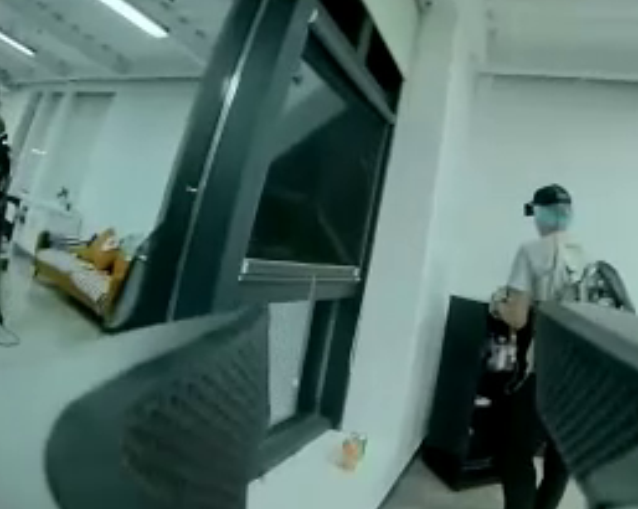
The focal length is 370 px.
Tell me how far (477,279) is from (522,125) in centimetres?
115.3

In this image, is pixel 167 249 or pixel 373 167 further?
pixel 373 167

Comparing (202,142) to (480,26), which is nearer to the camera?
(202,142)

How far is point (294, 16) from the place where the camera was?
2.873ft

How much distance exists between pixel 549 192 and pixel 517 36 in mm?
1386

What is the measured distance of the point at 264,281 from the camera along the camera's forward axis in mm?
1095

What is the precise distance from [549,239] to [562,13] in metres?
1.52

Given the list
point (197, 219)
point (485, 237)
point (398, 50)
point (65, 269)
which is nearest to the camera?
point (197, 219)

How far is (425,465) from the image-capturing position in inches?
85.69

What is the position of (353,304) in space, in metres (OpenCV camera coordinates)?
(0.151, 0.224, 1.733)

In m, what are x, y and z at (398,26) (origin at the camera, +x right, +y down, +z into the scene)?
(0.329, -0.993, 1.403)

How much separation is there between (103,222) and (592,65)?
527.8 cm

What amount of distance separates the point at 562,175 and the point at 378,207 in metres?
1.49

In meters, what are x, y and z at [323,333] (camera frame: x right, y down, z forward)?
(0.019, 0.357, 1.763)

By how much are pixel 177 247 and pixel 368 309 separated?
96.6 cm

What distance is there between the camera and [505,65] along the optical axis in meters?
2.24

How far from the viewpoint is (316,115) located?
3.893 feet

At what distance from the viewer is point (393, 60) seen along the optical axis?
146.6 centimetres

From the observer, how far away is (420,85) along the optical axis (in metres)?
1.63

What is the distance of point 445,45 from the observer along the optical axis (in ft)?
5.18

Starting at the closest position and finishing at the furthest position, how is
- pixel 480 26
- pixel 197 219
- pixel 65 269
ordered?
pixel 197 219
pixel 480 26
pixel 65 269

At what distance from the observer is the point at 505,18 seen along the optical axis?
1.91 metres

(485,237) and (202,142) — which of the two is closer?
(202,142)
